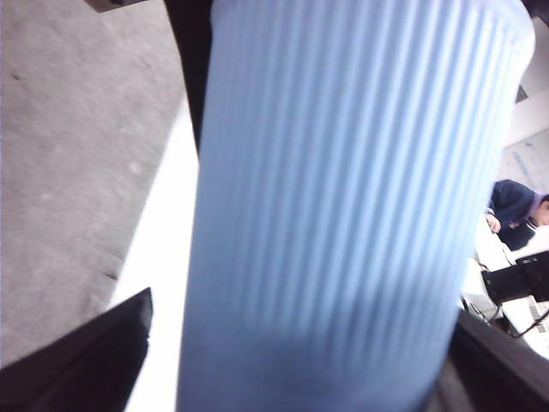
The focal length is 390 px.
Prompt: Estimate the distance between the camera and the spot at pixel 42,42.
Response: That's 31.9 cm.

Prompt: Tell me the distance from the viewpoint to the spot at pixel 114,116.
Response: Estimated at 34.8 cm.

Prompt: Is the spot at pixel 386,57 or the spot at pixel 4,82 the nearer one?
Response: Pretty sure it's the spot at pixel 386,57.

